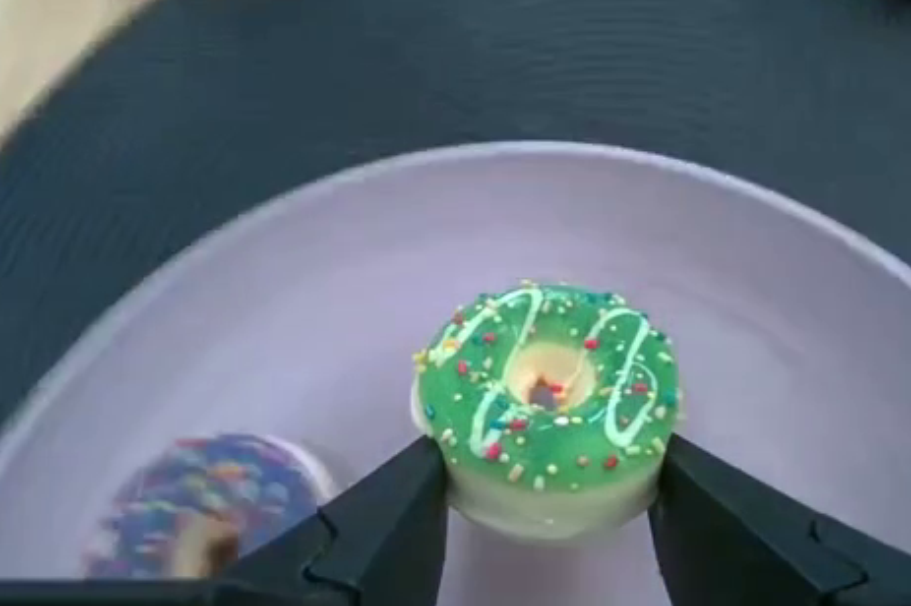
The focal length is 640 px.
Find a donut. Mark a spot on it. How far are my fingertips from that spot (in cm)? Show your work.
Where the fingertips would meet: pixel (553, 467), depth ≈ 11.0 cm
Donut: pixel (544, 388), depth ≈ 10.0 cm
Ahead = object depth − fingertip depth = 10.0 − 11.0 = -1.0 cm
Right of the fingertips ≈ -0.2 cm
Down from the fingertips ≈ -1.4 cm
Total distance = √(ahead² + right² + down²) = √((-1.0)² + (-0.2)² + (-1.4)²) = 1.7 cm
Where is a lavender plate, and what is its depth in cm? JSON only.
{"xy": [864, 398], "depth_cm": 11.2}
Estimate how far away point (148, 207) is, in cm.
17.7
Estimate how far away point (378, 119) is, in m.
0.179
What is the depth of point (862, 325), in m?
0.114
